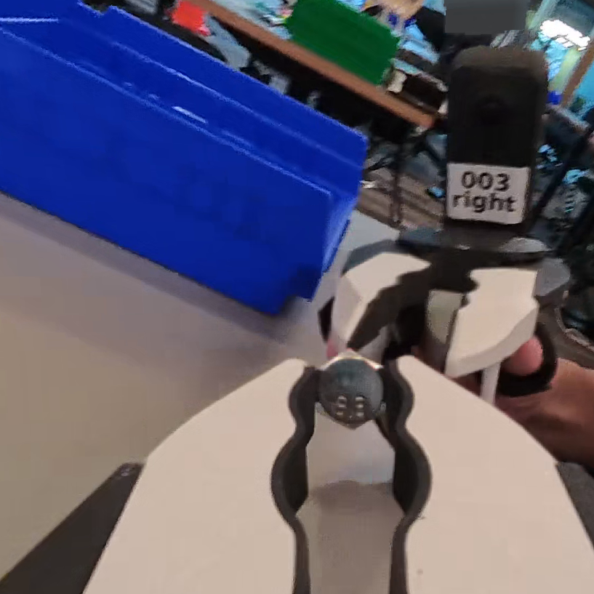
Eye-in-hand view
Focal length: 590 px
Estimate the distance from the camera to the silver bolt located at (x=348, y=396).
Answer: 13.1 centimetres
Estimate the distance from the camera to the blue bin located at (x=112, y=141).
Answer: 40.0 centimetres
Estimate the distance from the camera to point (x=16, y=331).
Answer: 32.4 centimetres
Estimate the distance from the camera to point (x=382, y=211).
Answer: 338.2 centimetres
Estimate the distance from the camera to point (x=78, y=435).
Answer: 27.5 centimetres
